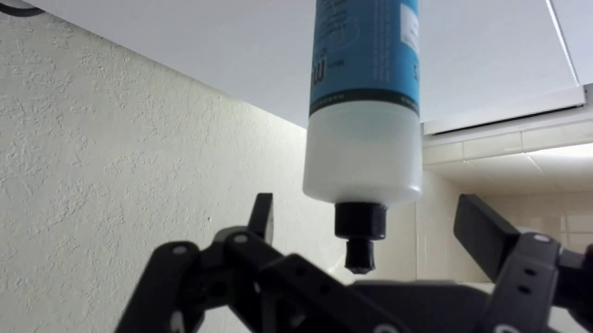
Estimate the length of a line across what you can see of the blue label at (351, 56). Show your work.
Actual span: about 5.8 cm
Edge pixels: (312, 56), (418, 58)
Apparent span = sqrt((418 - 312)^2 + (58 - 56)^2) = 106 px
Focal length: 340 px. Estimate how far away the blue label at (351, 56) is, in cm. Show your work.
Distance = focal length * actual span / apparent span = 340 * 5.8 / 106 = 18.6 cm
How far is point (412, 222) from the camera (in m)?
1.041
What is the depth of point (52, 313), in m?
0.405
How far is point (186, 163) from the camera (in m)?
0.543
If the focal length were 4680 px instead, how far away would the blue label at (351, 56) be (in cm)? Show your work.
Distance = focal length * actual span / apparent span = 4680 * 5.8 / 106 = 256.1 cm
